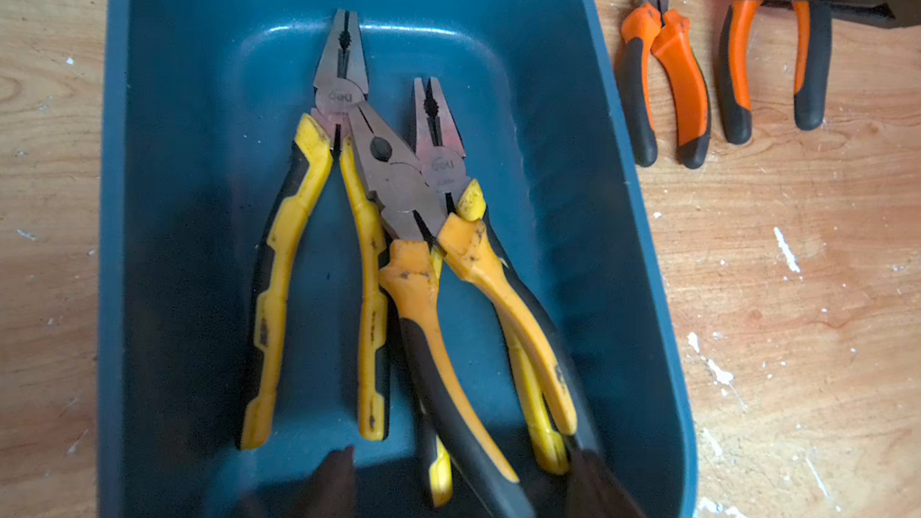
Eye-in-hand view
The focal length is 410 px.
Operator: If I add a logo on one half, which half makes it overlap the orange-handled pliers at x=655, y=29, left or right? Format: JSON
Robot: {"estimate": "right"}
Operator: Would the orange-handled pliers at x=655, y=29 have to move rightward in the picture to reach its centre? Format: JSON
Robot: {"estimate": "no"}
